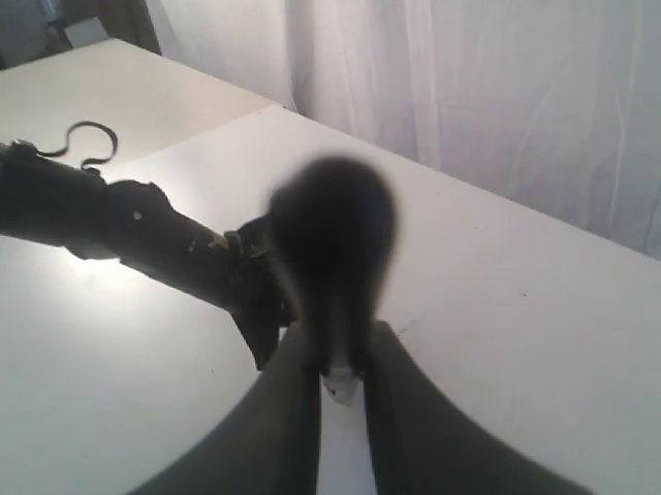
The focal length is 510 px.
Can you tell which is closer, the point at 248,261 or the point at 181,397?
the point at 248,261

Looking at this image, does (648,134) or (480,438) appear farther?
(648,134)

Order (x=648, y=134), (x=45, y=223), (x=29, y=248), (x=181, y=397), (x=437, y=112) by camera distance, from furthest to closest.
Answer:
(x=437, y=112)
(x=29, y=248)
(x=648, y=134)
(x=181, y=397)
(x=45, y=223)

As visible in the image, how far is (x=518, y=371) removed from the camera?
48.1 cm

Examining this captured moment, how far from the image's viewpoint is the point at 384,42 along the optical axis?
102.0cm

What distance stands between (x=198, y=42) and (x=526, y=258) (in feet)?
5.889

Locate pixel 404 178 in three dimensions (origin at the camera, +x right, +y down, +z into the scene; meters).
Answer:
(0.122, -0.076, 0.824)

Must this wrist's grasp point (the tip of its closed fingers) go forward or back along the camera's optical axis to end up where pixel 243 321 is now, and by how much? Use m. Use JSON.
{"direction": "forward", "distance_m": 0.303}

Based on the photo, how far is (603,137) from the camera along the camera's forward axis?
0.688 m

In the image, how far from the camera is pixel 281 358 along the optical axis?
10.0 centimetres

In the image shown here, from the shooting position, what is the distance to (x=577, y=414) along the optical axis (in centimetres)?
43.7

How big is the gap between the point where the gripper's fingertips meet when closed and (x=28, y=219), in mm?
288

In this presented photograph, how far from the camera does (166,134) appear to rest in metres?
1.187

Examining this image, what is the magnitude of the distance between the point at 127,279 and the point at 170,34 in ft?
6.426

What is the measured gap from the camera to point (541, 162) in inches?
31.31

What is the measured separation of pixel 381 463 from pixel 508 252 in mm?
577

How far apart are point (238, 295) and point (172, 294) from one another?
0.276 m

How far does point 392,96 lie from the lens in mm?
1067

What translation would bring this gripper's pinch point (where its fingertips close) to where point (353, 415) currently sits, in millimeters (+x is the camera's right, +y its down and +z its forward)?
(21, 142, 352)

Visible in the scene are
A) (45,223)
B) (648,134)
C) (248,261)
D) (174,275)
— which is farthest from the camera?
(648,134)

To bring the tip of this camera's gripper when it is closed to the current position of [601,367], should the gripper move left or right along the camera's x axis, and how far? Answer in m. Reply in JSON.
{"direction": "right", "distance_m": 0.248}

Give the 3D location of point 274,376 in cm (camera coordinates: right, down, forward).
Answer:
(-1.0, 2.7, 9.2)

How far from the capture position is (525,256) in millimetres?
617

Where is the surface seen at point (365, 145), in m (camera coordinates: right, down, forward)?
(0.067, -0.150, 0.957)

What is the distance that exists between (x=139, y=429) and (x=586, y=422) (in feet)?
1.332

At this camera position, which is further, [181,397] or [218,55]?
[218,55]

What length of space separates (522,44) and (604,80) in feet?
0.449
